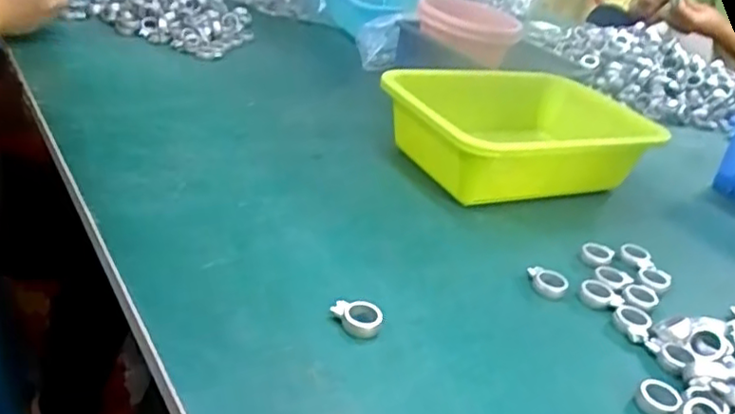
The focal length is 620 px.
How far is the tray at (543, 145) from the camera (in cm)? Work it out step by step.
Edges: (394, 137), (670, 137)
Physical span ≈ 29.2 cm
Span in the image = 670 - 394 = 276 px
Depth = focal length × physical span / span in the image = 620 × 29.2 / 276 = 65.6 cm
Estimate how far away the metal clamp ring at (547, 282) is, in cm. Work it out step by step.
Edges: (526, 269), (567, 289)
Physical span ≈ 3.6 cm
Span in the image = √((567 - 526)² + (289 - 269)²) = 46 px
Depth = focal length × physical span / span in the image = 620 × 3.6 / 46 = 48.5 cm
